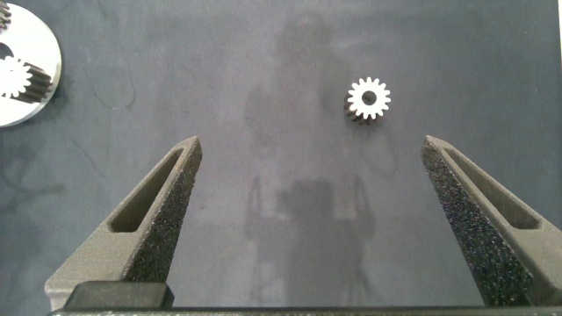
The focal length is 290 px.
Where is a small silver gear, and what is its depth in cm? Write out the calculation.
Pixel: (367, 100)
Endpoints: (350, 116), (383, 83)
Size in pixels = √((383 - 350)² + (116 - 83)²) = 47 px
Physical size ≈ 4.4 cm
Distance = focal length × physical size / size in pixels = 290 × 4.4 / 47 = 27.1 cm
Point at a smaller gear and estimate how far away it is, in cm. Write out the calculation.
Pixel: (24, 79)
Endpoints: (18, 100), (27, 63)
Size in pixels = √((27 - 18)² + (100 - 63)²) = 38 px
Physical size ≈ 3.8 cm
Distance = focal length × physical size / size in pixels = 290 × 3.8 / 38 = 29.0 cm
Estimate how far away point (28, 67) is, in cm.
28.4
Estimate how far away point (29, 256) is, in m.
0.304
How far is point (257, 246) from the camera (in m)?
0.297
